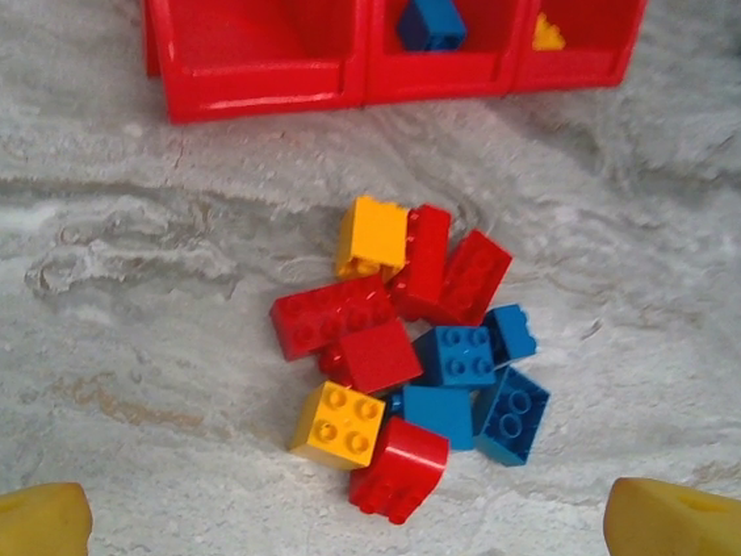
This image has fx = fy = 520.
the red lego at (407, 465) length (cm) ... 4.9
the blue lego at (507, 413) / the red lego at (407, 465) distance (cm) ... 7.8
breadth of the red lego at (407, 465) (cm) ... 3.4
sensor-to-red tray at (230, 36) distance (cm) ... 34.2
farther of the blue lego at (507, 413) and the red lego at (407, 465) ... blue lego
